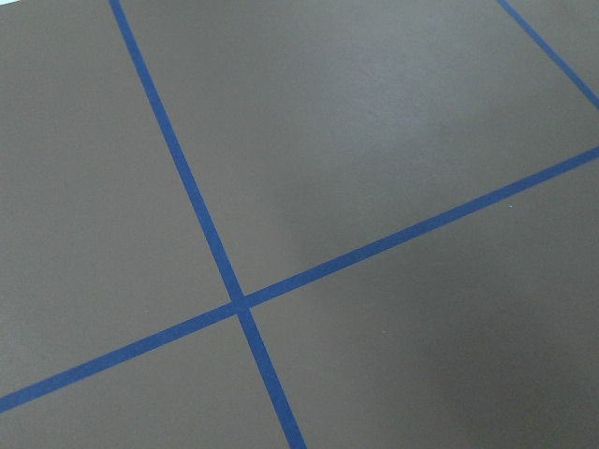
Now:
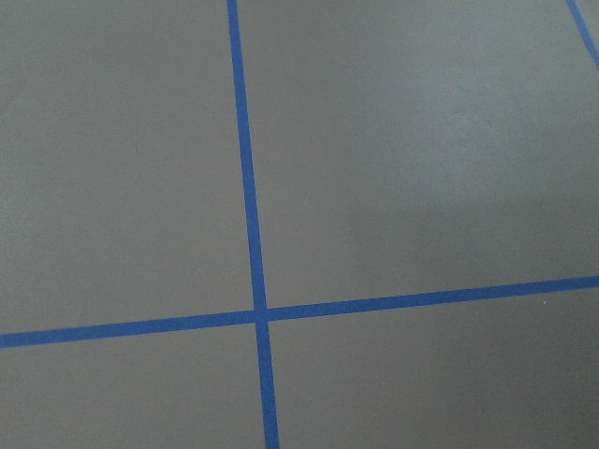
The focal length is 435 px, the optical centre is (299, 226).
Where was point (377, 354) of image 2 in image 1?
[369, 304]
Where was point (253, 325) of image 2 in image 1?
[235, 316]
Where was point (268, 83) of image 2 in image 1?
[180, 87]
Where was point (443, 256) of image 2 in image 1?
[401, 193]
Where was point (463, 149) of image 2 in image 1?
[388, 92]
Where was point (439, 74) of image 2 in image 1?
[342, 33]
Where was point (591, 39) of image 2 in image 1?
out of view
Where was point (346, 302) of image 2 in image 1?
[322, 265]
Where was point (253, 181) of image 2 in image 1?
[193, 179]
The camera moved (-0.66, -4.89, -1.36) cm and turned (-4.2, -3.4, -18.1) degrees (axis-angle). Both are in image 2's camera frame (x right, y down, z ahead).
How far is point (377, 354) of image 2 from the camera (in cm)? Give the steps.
In image 1: (369, 304)
Lens distortion: small
Corrected for the turn = (369, 304) rotated by (4.2, 3.4, 18.1) degrees = (372, 294)
Shift in y = 294 - 354 = -60 px
Pixels from centre = 294 - 226 = 68 px
Depth = (focal length * move down - pixels from centre * move ahead) / shift = (435 * (-4.89) - 68 * (-1.36)) / (-60) = (-2127.15 - (-92.48)) / (-60) = -2034.67 / (-60) = 33.9 cm
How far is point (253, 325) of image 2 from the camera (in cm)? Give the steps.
In image 1: (235, 316)
Lens distortion: small
Corrected for the turn = (235, 316) rotated by (4.2, 3.4, 18.1) degrees = (242, 263)
Shift in y = 263 - 325 = -62 px
Pixels from centre = 263 - 226 = 37 px
Depth = (focal length * move down - pixels from centre * move ahead) / shift = (435 * (-4.89) - 37 * (-1.36)) / (-62) = (-2127.15 - (-50.32)) / (-62) = -2076.83 / (-62) = 33.5 cm
